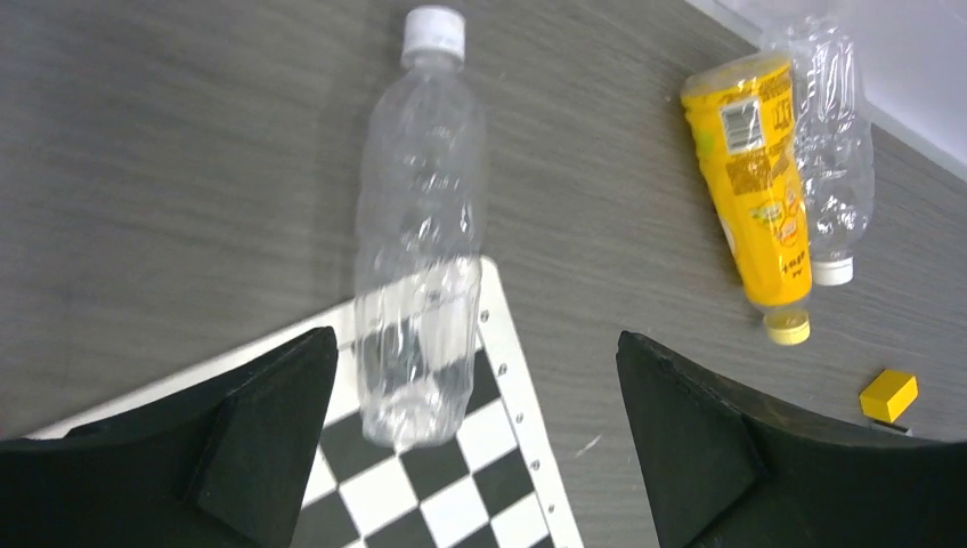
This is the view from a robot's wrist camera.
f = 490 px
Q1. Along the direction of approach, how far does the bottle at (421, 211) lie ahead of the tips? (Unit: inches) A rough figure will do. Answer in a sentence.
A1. For the fingertips to be even with the bottle at (421, 211), the arm must advance 4 inches.

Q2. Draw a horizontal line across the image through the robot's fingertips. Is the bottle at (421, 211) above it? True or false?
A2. True.

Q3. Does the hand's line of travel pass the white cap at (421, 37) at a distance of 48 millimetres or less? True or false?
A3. true

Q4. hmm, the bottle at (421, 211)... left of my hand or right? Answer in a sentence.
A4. In the photo, the bottle at (421, 211) is found to the left of the gripper.

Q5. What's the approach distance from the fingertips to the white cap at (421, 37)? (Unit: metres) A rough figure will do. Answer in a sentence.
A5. Measured along the approach axis, the fingertips are short of the white cap at (421, 37) by 0.16 metres.

